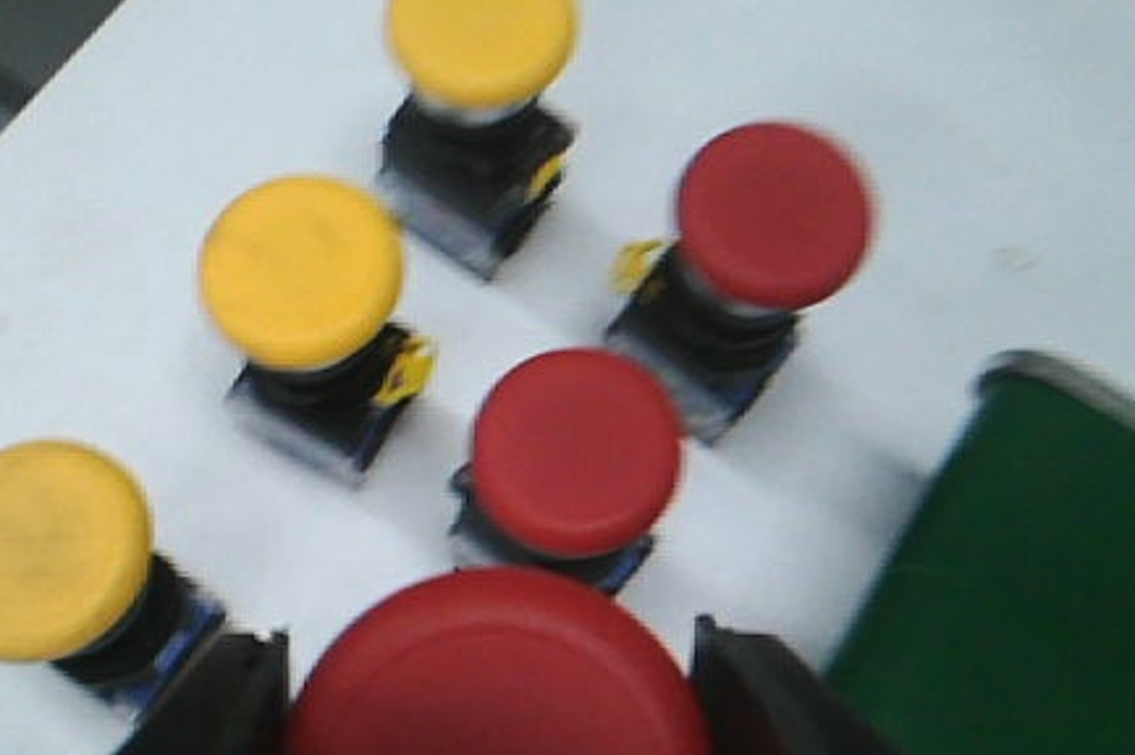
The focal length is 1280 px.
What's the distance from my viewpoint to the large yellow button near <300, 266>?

It's 23.5 cm away.

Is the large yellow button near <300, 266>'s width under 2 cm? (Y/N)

N.

